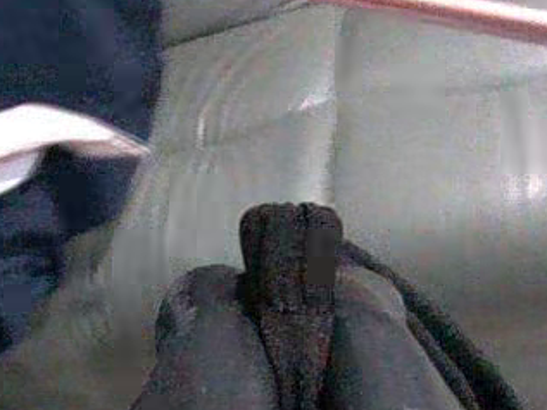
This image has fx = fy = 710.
Operator: Depth to the cloth at (292, 257), please.
Robot: 7.8 cm
Operator: Depth to the point at (280, 402), please.
Robot: 6.7 cm
Operator: Depth to the point at (257, 52), please.
Robot: 84.6 cm
Operator: Depth to the point at (26, 229), please.
Robot: 45.3 cm
Operator: Depth to the point at (197, 321), please.
Robot: 7.3 cm
Operator: Depth to the point at (283, 126), please.
Robot: 71.0 cm
Operator: Any idea how far the cloth at (292, 257) is from the point at (351, 161)?
Robot: 56.0 cm
Operator: What distance separates the point at (280, 402) from the point at (169, 298)?
Robot: 2.3 cm
